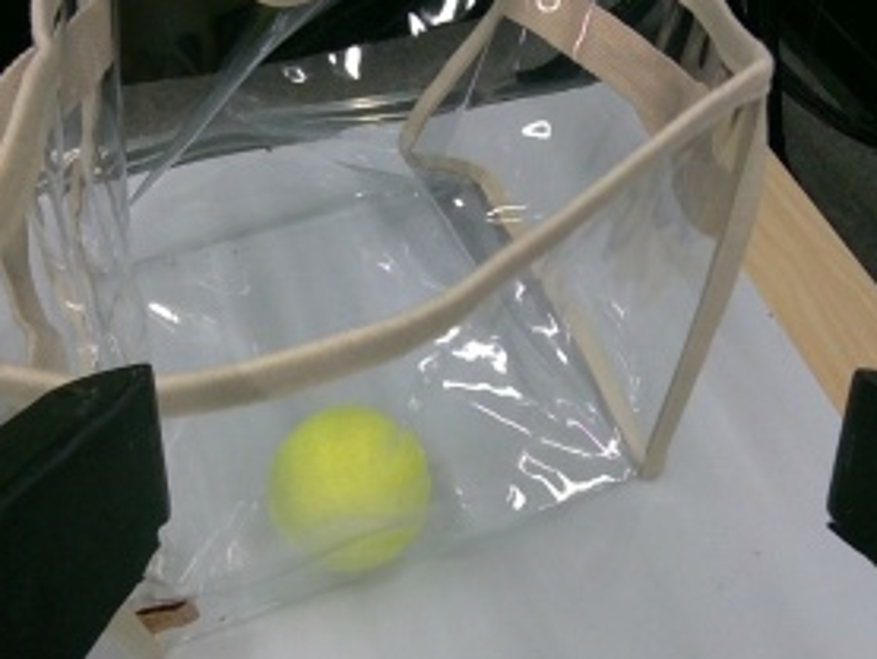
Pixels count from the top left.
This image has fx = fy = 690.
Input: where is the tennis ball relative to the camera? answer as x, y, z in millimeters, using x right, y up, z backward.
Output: (-34, -51, -264)
